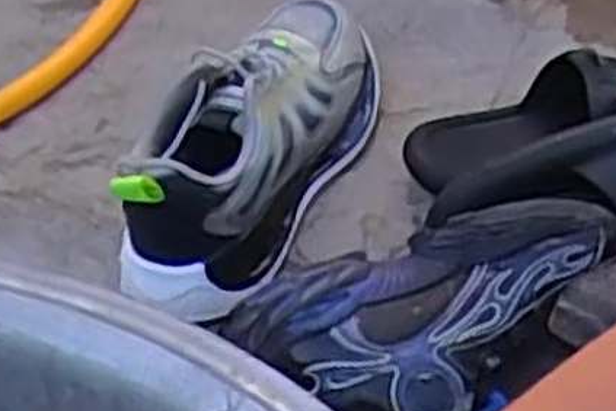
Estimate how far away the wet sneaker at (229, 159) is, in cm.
77.1
